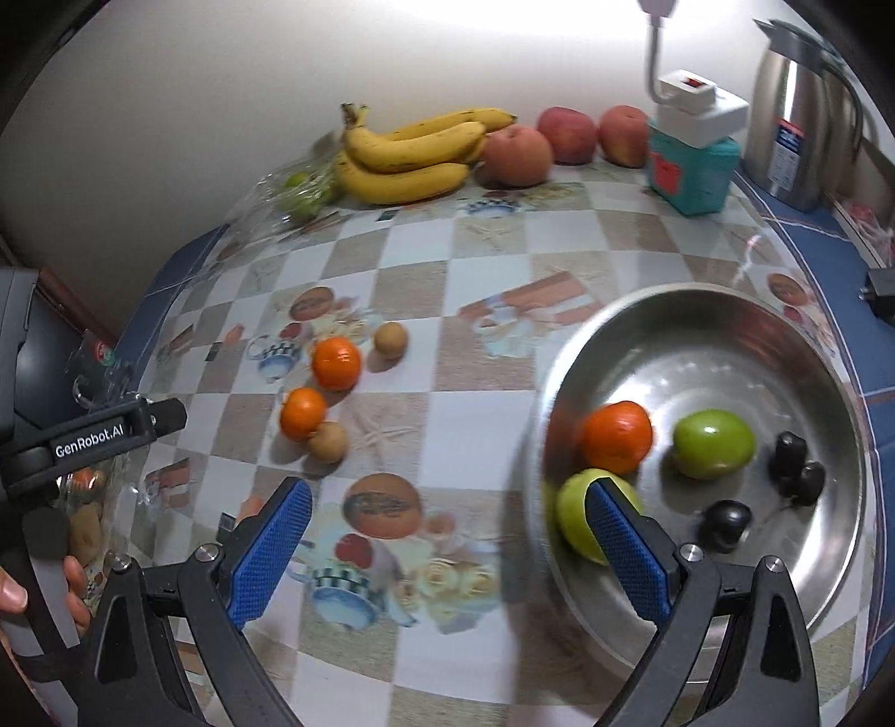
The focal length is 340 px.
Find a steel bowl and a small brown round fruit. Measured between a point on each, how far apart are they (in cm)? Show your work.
Steel bowl: pixel (672, 349), depth ~ 18.5 cm
Small brown round fruit: pixel (328, 443), depth ~ 19.8 cm
Offset across the image ~ 22.5 cm
Depth offset = 19.8 - 18.5 = 1.3 cm
Distance = sqrt(offset across the image**2 + depth offset**2) = sqrt(22.5**2 + 1.3**2) = 22.5 cm
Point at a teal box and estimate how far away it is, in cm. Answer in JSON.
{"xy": [691, 178], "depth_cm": 20.6}
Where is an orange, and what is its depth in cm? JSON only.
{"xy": [616, 433], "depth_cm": 14.3}
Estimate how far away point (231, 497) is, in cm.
21.9
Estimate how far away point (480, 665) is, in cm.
13.3
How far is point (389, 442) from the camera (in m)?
0.211
